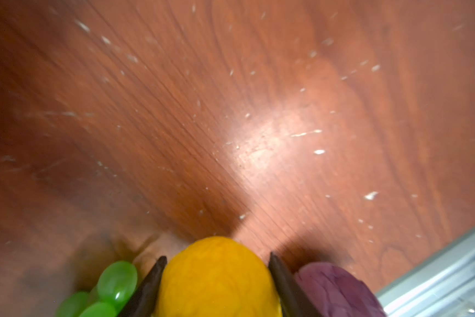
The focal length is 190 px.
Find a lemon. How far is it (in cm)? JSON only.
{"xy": [217, 280], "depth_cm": 6.7}
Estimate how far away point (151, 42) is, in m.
0.07
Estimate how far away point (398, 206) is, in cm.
13.2
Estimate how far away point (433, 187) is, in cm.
13.2
